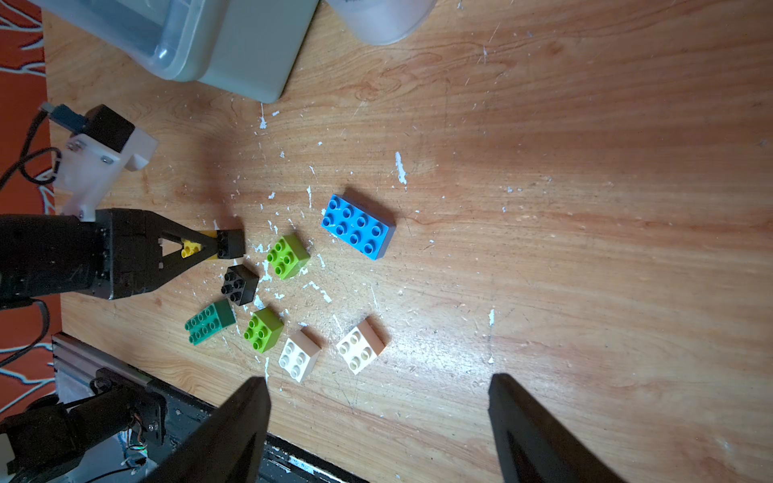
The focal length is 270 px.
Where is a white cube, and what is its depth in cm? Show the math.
Pixel: (360, 346)
Edges: (344, 360), (375, 334)
Span in the image = sqrt((375 - 344)^2 + (360 - 334)^2) = 40 px
True span: about 3.7 cm
Depth = focal length * true span / span in the image = 270 * 3.7 / 40 = 25.0 cm
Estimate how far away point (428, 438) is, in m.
0.247
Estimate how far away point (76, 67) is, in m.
0.476
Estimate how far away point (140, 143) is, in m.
0.246
